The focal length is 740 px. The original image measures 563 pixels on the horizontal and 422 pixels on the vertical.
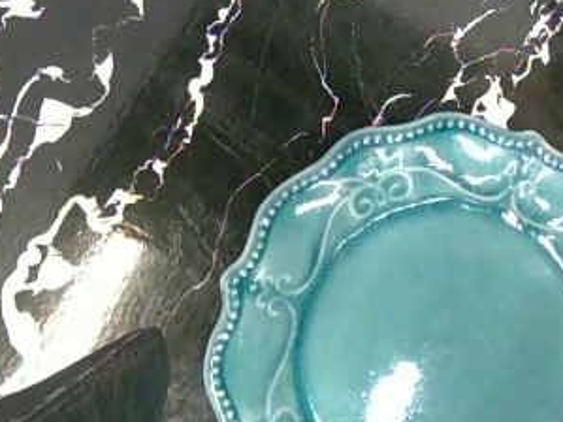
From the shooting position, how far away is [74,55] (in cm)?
32.4

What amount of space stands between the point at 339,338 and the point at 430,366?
0.042 m

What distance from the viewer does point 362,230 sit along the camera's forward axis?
1.030 feet

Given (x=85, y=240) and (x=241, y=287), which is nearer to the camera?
(x=241, y=287)

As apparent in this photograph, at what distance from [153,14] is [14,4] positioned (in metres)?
0.055

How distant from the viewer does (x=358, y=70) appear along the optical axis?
330 mm

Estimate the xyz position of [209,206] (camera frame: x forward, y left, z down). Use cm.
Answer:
(32.2, 2.9, -0.2)

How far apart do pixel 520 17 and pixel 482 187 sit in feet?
0.287

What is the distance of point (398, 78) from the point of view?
0.331 metres

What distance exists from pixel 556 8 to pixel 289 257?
175 millimetres

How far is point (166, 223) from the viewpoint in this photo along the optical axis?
320 mm

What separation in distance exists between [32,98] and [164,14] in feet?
0.211

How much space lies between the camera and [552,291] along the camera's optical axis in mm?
319

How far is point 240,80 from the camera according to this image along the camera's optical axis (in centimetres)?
32.7

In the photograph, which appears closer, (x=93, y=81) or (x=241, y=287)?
(x=241, y=287)

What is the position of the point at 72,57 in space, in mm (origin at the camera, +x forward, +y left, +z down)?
(323, 85, -63)

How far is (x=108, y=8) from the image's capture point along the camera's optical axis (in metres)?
0.326

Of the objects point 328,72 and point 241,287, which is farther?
point 328,72

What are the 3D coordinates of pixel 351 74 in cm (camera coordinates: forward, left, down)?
(33.0, -3.2, -6.1)

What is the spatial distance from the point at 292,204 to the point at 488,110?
0.347 ft

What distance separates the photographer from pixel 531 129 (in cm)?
33.3
